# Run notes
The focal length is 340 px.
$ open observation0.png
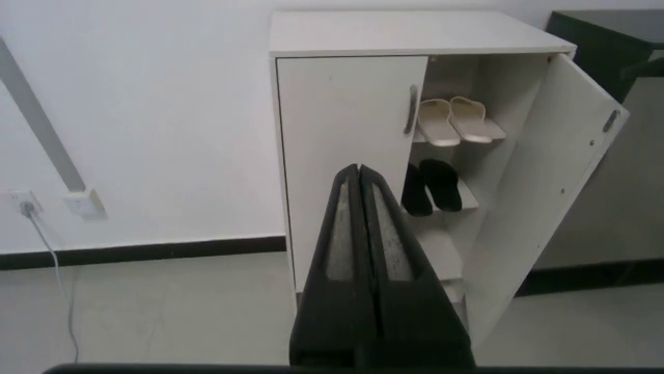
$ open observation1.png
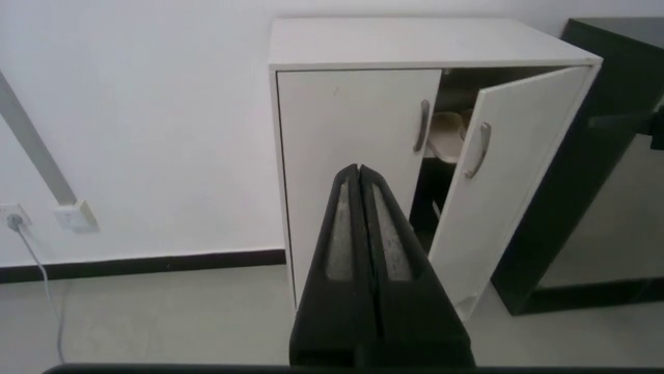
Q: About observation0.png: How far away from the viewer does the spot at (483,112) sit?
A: Estimated at 82.3 cm.
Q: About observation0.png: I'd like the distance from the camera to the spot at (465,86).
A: Looks like 94.8 cm.
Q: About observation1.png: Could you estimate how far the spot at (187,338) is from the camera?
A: Depth: 102.5 cm.
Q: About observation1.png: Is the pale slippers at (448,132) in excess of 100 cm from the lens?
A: nope
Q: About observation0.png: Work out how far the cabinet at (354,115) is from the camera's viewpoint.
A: About 62.9 cm.
